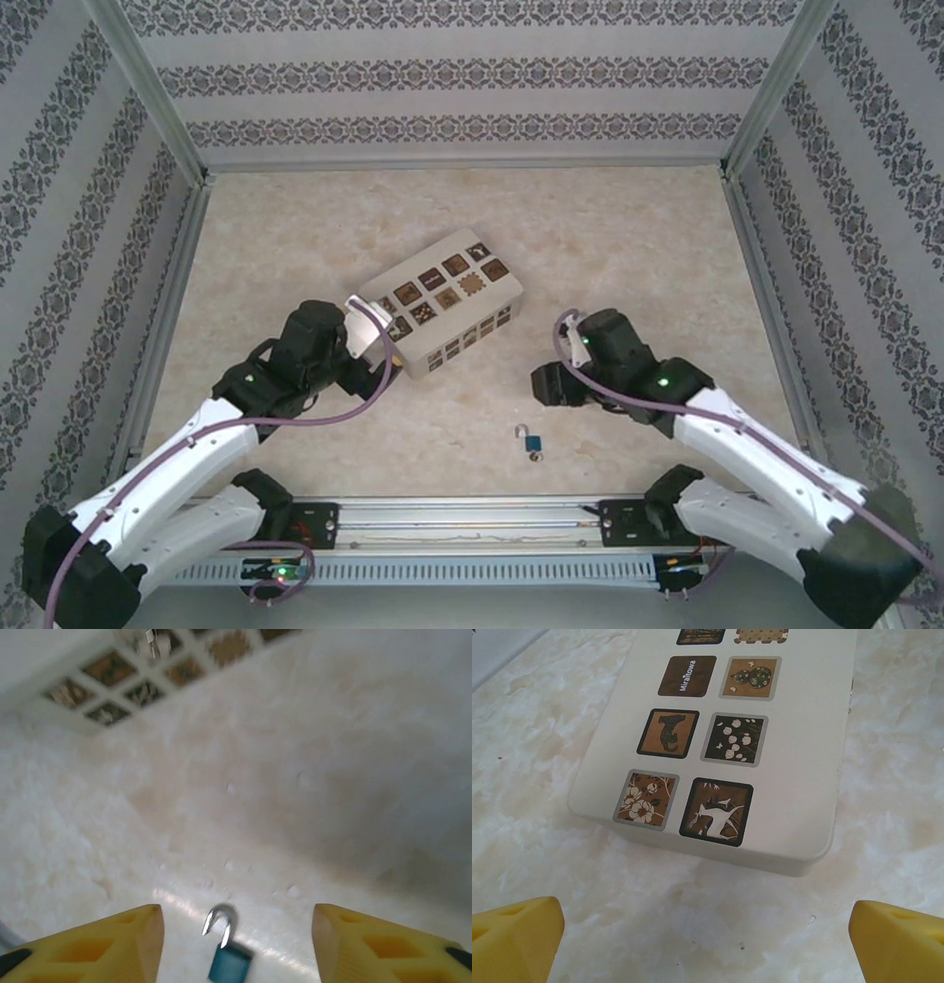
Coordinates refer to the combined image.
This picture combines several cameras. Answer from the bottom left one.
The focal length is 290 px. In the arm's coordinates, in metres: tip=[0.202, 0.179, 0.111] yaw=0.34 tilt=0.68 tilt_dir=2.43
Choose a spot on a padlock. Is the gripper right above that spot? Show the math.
Padlock: at (228, 964)
Spot straight below the gripper: (296, 881)
Error right in the picture ~ -0.044 m
Error up in the picture ~ -0.055 m
Picture right, in the arm's axes = (cos(yaw), sin(yaw)) = (cos(0.34), sin(0.34)) = (0.943, 0.333)
Picture up, in the arm's axes = (-sin(yaw), cos(yaw)) = (-0.333, 0.943)
Move = error right * picture right + error up * picture up = -0.044 * (0.943, 0.333) + (-0.055) * (-0.333, 0.943) = (-0.023, -0.067) m
Target = tip + move = (0.202, 0.179) + (-0.023, -0.067) = (0.179, 0.112) m
Distance to move = sqrt((-0.023)**2 + (-0.067)**2) = 0.071 m
Lined up (within 0.02 m)? 0.071 >= 0.02, so no
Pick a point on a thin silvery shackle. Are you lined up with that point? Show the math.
Thin silvery shackle: at (219, 918)
Spot straight below the gripper: (296, 881)
Error right in the picture ~ -0.053 m
Error up in the picture ~ -0.028 m
Picture right, in the arm's axes = (cos(yaw), sin(yaw)) = (cos(0.34), sin(0.34)) = (0.943, 0.333)
Picture up, in the arm's axes = (-sin(yaw), cos(yaw)) = (-0.333, 0.943)
Move = error right * picture right + error up * picture up = -0.053 * (0.943, 0.333) + (-0.028) * (-0.333, 0.943) = (-0.041, -0.044) m
Target = tip + move = (0.202, 0.179) + (-0.041, -0.044) = (0.161, 0.135) m
Distance to move = sqrt((-0.041)**2 + (-0.044)**2) = 0.060 m
Lined up (within 0.02 m)? 0.060 >= 0.02, so no
